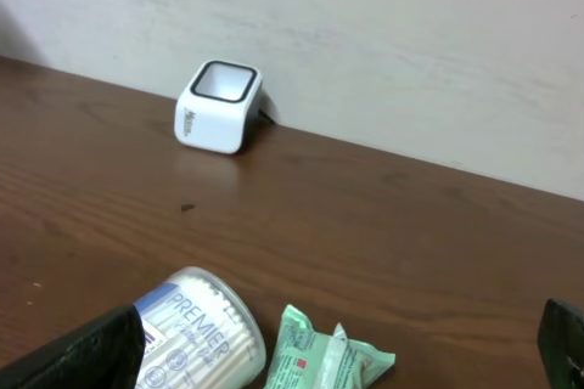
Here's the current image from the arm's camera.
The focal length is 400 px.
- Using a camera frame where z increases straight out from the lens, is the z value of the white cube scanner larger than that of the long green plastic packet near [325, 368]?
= yes
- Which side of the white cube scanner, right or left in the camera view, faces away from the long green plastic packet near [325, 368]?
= left
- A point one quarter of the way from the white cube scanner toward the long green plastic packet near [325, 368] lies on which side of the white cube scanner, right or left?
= right
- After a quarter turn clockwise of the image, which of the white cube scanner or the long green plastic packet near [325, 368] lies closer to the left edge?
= the long green plastic packet
